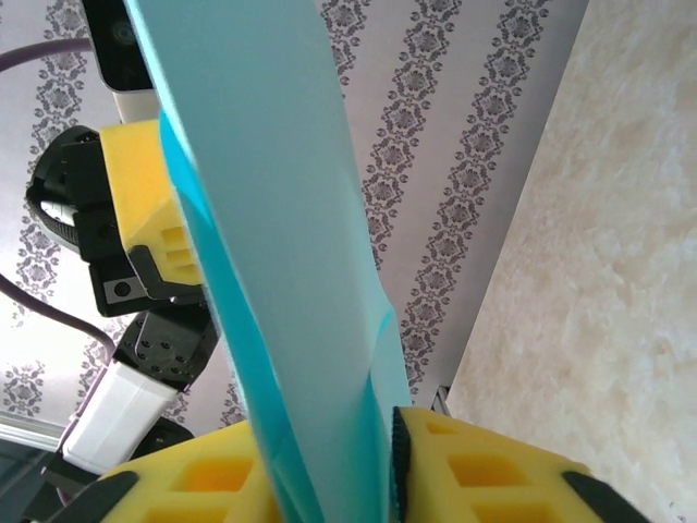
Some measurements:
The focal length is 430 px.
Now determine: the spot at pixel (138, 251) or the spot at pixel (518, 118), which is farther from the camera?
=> The spot at pixel (518, 118).
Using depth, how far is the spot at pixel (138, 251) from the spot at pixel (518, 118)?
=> 0.688 m.
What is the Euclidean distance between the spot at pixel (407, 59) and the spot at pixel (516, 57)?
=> 0.169 m.
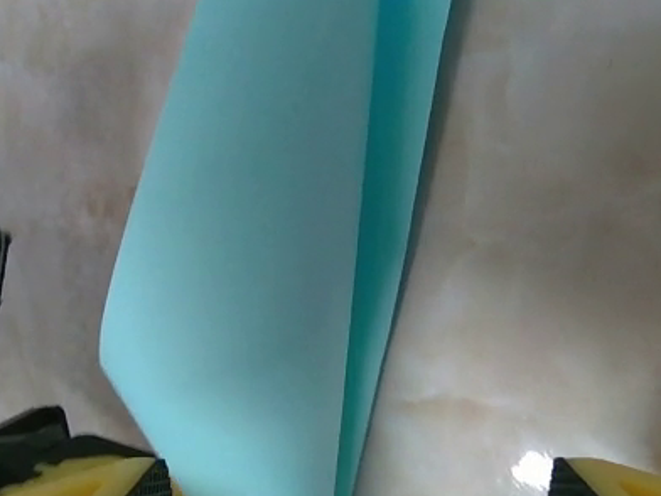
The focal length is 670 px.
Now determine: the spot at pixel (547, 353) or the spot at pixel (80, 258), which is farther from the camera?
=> The spot at pixel (80, 258).
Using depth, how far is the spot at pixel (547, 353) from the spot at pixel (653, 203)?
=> 0.030 m.
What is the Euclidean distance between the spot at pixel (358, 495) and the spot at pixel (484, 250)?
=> 0.067 m.
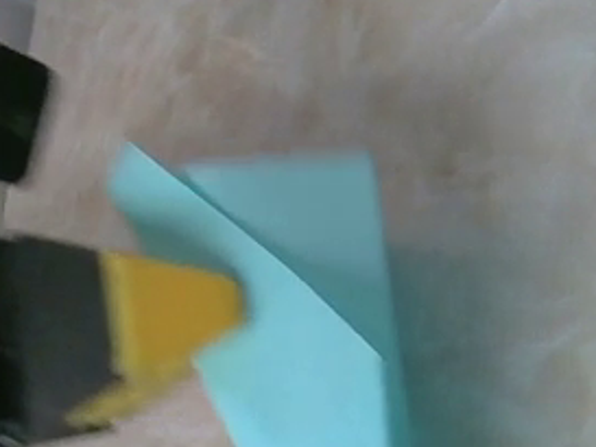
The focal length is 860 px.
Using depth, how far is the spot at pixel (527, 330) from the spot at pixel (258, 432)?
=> 0.092 m.
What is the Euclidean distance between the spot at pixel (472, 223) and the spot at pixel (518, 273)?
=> 0.029 m.
